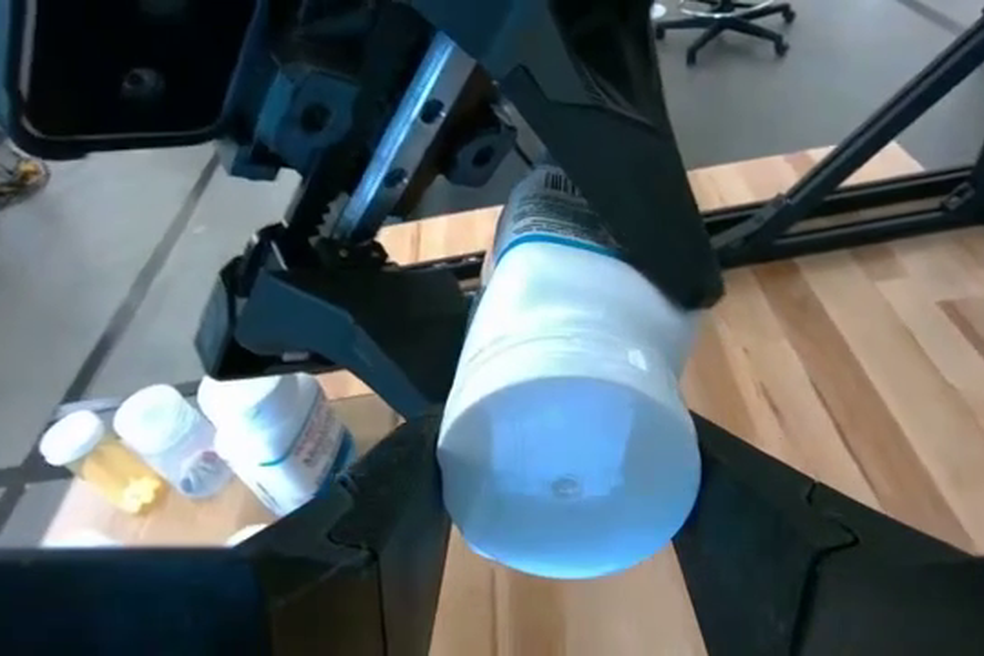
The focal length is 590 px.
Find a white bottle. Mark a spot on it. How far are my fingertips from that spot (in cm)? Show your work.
Where the fingertips would meet: at (567, 436), depth: about 11.0 cm
White bottle: at (567, 429), depth: about 8.3 cm
Forward = object depth - fingertip depth = 8.3 - 11.0 = -2.7 cm
Right of the fingertips: about -0.2 cm
Down from the fingertips: about -0.6 cm
Total distance = sqrt(forward^2 + right^2 + down^2) = sqrt((-2.7)^2 + (-0.2)^2 + (-0.6)^2) = 2.8 cm
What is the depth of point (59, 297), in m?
2.33
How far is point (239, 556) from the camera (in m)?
0.04
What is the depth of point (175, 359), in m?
1.95
